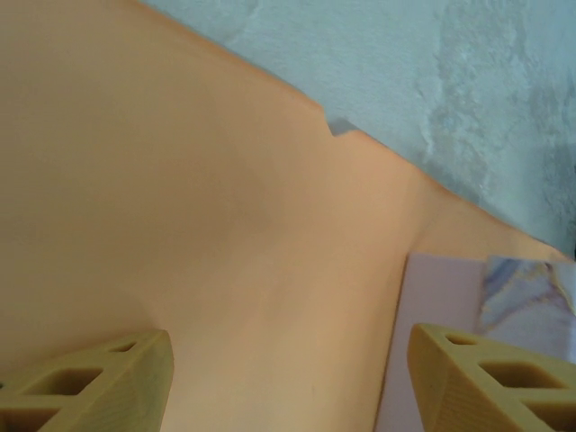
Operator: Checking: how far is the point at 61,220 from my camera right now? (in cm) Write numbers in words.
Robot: eight centimetres
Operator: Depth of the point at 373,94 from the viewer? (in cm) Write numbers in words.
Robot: fifteen centimetres
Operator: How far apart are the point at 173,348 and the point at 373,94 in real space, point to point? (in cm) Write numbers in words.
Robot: thirteen centimetres
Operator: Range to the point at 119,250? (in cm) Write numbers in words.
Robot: nine centimetres
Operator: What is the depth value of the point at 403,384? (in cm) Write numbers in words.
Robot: sixteen centimetres
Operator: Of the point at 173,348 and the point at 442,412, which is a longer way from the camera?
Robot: the point at 173,348
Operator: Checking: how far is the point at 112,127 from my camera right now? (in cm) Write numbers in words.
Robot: nine centimetres
